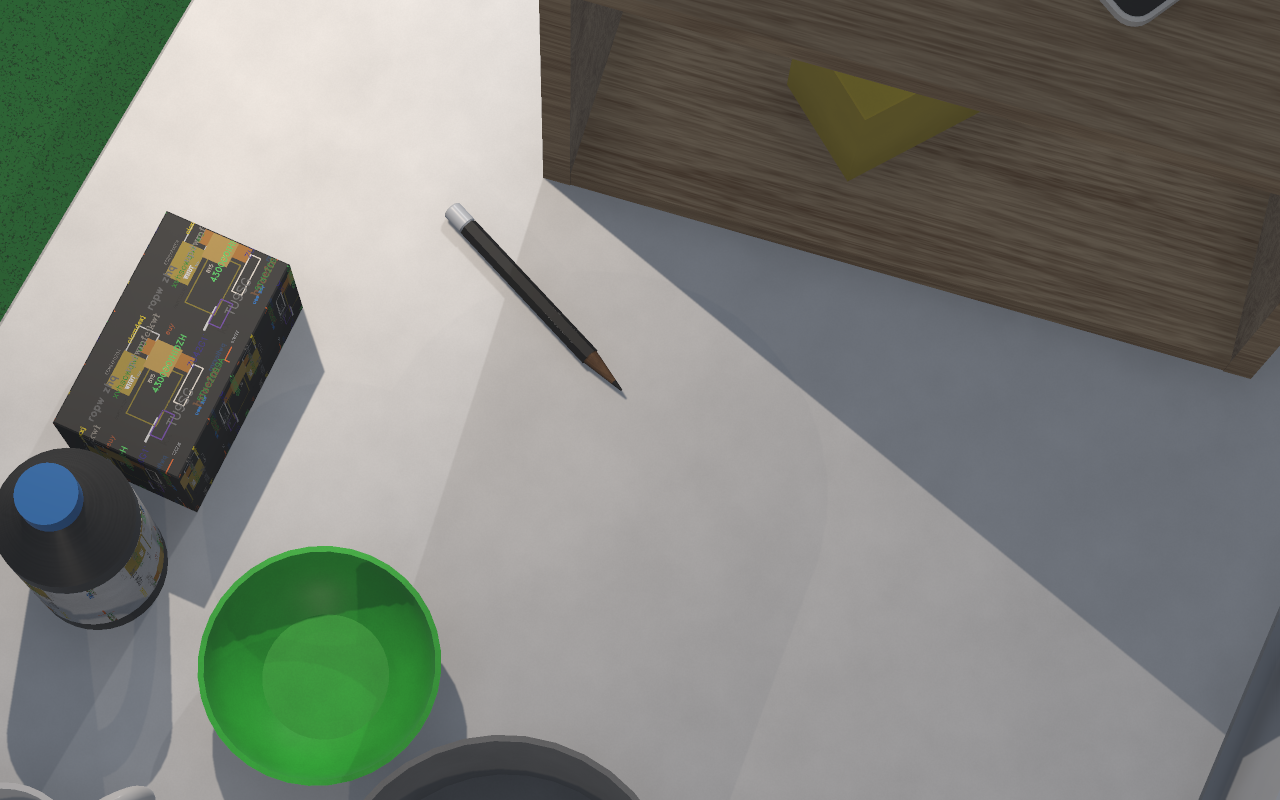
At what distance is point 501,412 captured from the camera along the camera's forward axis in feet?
4.455

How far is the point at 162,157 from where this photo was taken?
1.394 meters

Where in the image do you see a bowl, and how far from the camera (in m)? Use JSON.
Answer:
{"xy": [319, 665], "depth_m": 1.312}

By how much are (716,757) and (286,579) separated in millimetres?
239

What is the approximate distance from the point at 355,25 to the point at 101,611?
1.189 feet

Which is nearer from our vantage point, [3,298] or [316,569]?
[316,569]

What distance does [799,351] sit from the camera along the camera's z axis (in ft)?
4.502

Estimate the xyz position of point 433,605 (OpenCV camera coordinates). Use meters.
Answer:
(-0.107, 0.107, 1.327)

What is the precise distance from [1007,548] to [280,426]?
0.390 metres

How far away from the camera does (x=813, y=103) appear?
4.497ft

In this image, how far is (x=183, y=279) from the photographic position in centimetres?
130.1

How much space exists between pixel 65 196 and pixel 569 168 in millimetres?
777

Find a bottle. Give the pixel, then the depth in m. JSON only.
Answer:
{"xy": [81, 538], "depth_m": 1.208}

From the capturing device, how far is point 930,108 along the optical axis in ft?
4.408

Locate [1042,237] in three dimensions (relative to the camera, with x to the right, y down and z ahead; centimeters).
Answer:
(21.8, -8.8, 137.8)

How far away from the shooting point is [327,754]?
129.3cm

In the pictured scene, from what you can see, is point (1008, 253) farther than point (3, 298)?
No

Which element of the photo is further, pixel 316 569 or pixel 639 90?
pixel 639 90

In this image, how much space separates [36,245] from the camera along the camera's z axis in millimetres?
2013
